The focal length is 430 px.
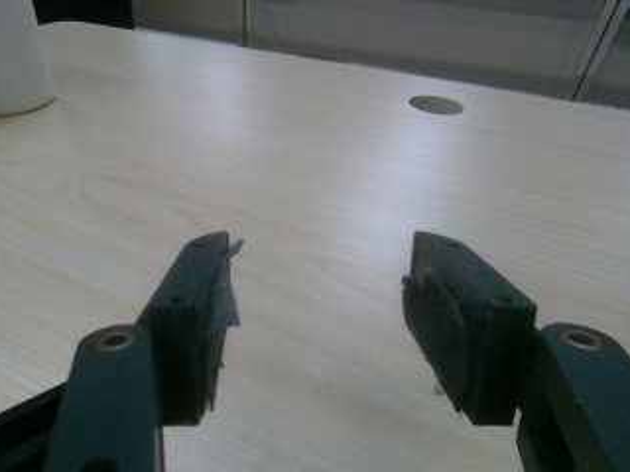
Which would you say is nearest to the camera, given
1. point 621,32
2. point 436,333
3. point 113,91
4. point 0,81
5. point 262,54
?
point 436,333

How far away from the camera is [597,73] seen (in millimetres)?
1409

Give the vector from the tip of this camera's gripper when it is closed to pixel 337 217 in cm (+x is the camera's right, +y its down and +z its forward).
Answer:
(1.3, -1.7, 13.9)

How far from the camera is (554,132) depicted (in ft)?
1.253

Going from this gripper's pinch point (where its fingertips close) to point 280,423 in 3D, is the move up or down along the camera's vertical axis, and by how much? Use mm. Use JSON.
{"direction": "down", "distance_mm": 59}

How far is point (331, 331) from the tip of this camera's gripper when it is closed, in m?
0.079

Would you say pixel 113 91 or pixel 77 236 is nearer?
pixel 77 236

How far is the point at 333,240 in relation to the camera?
233 mm

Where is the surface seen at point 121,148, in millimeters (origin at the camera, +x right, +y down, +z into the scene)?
(-140, -63, 297)

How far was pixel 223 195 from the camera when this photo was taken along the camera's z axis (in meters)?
0.259

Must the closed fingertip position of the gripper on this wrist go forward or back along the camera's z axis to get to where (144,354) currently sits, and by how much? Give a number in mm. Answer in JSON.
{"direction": "back", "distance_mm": 53}

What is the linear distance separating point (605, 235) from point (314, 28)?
1.596 meters

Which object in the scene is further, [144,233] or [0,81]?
[0,81]

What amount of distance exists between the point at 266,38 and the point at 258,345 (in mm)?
1789

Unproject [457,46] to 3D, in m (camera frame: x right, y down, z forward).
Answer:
(0.481, -0.646, 1.490)

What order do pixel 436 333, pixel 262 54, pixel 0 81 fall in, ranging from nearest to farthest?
pixel 436 333 → pixel 0 81 → pixel 262 54

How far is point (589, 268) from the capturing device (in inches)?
9.20

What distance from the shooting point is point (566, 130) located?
1.269ft

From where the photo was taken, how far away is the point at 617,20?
1.310m

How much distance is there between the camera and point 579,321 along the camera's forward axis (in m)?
0.202

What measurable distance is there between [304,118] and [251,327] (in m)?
0.229

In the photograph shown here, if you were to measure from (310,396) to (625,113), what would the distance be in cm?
44.2

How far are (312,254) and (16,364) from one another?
0.137 metres

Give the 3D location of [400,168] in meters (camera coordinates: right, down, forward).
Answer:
(0.059, -0.048, 0.307)

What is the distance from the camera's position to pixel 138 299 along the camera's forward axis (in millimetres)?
186

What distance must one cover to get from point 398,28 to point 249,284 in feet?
5.075
